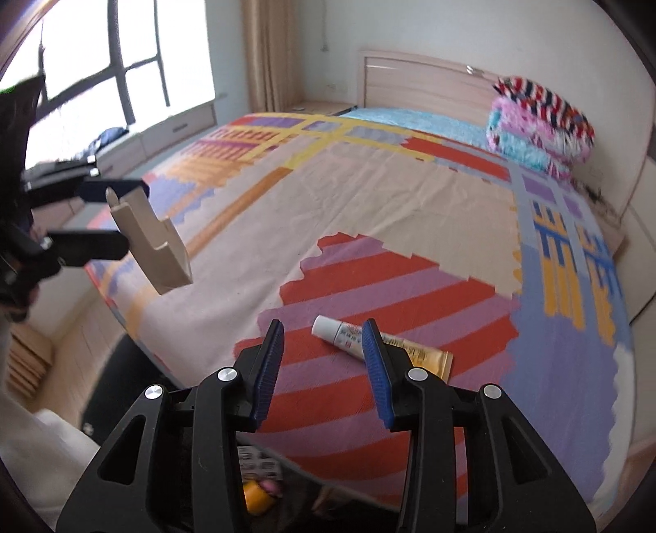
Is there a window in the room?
Yes, there is a window at the upper left.
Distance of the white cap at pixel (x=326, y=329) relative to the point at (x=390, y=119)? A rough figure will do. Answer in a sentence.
The direct distance between the point at (x=390, y=119) and the white cap at pixel (x=326, y=329) works out to 164 cm.
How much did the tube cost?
I can't tell the tube's price from the photo.
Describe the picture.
A black two-fingered gripper is in front of a bed with a colourful patterned cover and a small white and gold tube lying on it, with another robot arm at the left and folded fabrics near the headboard.
